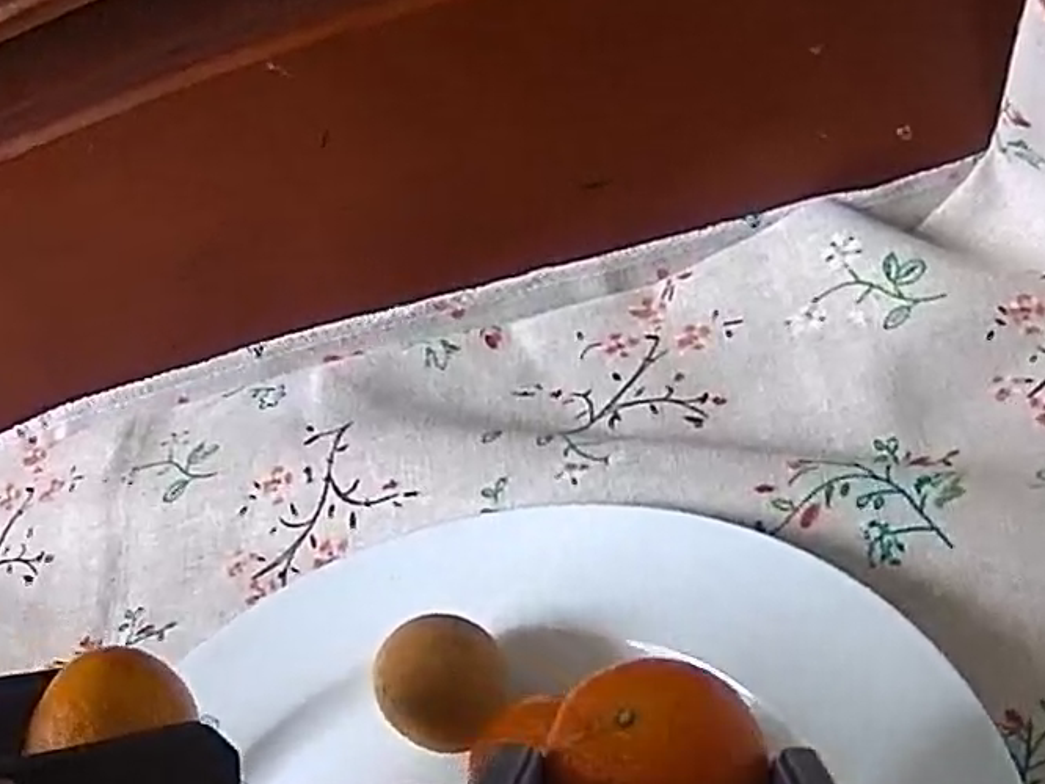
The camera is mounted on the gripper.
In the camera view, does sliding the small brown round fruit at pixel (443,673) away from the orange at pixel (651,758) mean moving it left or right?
left
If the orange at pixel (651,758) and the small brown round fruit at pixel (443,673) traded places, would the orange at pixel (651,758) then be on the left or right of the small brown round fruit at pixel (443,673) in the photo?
left
